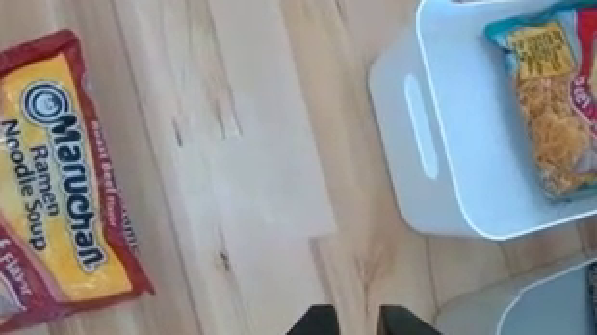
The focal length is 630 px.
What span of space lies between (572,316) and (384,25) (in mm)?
238

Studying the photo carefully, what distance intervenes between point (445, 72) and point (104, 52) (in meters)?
0.22

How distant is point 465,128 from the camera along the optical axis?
1.385 feet

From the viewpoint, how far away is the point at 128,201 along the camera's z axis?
0.35 meters

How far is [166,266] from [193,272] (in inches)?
0.62

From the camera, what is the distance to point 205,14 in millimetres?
385

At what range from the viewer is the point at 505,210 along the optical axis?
1.371 feet

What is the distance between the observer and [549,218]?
0.41 meters

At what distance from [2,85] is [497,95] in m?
0.31

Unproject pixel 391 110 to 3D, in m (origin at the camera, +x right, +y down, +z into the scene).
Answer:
(0.057, -0.034, 0.381)

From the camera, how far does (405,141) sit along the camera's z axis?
0.37 m

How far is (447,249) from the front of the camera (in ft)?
1.33

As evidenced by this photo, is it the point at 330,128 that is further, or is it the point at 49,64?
the point at 330,128

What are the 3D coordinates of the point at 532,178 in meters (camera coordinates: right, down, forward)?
(0.163, 0.008, 0.431)

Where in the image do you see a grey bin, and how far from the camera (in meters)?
(542, 330), 0.413 meters

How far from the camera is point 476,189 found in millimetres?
415

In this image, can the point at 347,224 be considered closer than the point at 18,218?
No

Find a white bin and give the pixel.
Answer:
(447, 129)
